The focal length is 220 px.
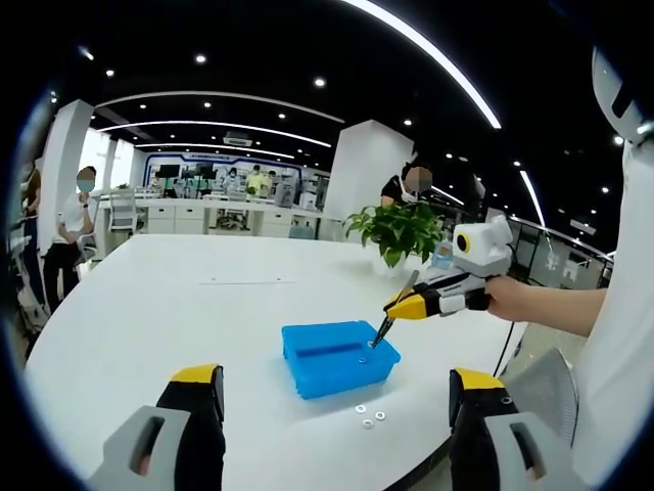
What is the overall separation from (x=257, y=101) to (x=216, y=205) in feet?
7.37

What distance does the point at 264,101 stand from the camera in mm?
2853

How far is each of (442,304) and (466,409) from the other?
0.19 meters

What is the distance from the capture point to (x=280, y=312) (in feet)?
1.54

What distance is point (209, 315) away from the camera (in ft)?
1.26

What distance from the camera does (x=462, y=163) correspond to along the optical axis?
3.40m

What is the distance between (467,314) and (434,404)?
0.48 metres

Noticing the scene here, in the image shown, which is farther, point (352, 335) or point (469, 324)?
point (469, 324)

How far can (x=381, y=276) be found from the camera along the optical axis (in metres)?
0.87

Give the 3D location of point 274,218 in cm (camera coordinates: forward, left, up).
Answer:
(260.5, 82.8, 58.5)

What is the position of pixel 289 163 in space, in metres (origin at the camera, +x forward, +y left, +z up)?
(5.047, 1.295, 2.624)

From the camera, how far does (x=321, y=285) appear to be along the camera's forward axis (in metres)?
0.66

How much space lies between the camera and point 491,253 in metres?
0.22

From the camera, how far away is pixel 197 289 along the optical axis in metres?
0.46

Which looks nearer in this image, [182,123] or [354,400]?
[354,400]

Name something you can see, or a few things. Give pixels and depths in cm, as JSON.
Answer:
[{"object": "plant", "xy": [398, 230], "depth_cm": 72.9}]

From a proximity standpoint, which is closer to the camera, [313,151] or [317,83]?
[317,83]

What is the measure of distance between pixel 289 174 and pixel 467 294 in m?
5.51
